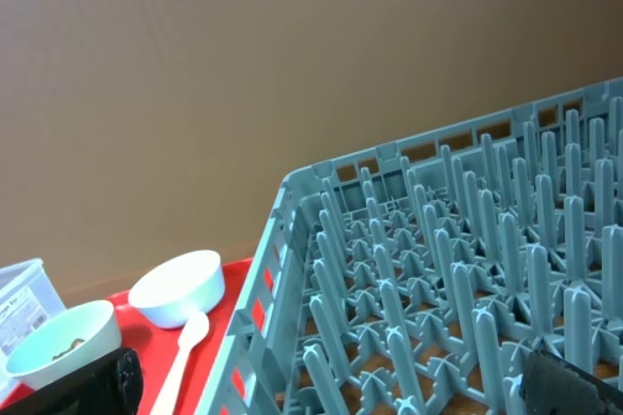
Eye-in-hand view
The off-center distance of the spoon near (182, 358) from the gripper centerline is 6.2in left.
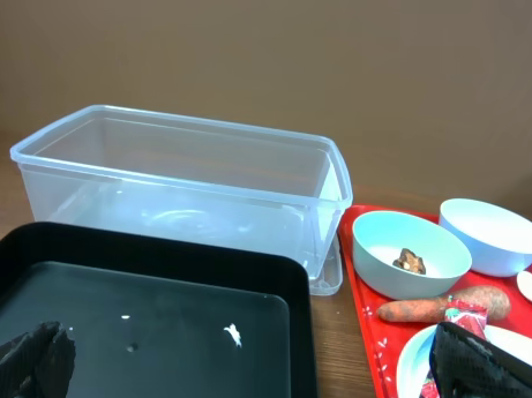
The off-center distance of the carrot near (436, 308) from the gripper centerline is 6.6in right.
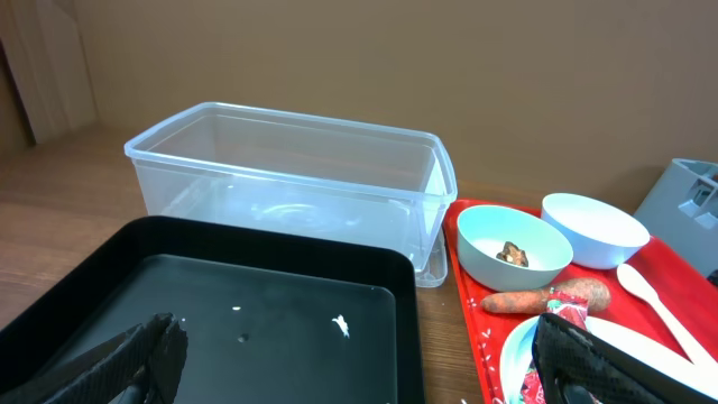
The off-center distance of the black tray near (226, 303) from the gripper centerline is 4.6in left.
